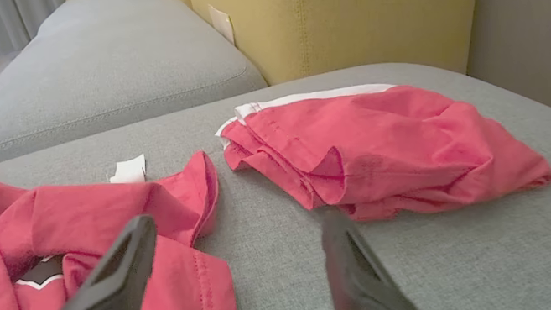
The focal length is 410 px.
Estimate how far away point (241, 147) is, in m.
0.33
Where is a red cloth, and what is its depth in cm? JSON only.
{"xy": [379, 153], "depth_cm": 22.8}
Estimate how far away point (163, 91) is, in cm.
65.8
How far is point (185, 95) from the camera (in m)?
0.66
